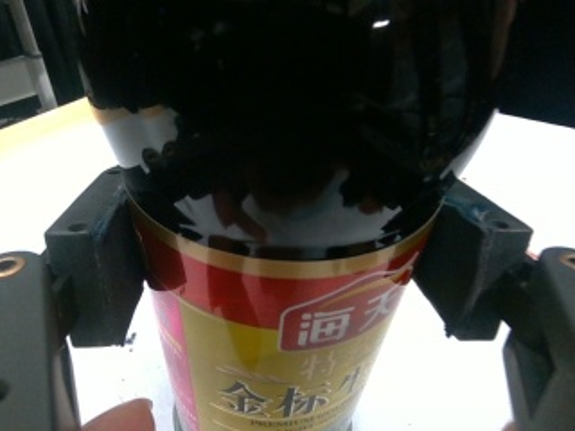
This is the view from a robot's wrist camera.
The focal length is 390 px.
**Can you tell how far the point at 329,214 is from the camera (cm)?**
6.6 cm, roughly.

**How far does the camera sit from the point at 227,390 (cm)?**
It's roughly 9.4 cm from the lens.

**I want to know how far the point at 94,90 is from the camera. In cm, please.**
It's 6.2 cm away.

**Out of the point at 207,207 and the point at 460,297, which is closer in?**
Going with the point at 207,207.

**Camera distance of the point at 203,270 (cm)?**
7.4 cm, roughly.

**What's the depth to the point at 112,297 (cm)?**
Depth: 7.7 cm.

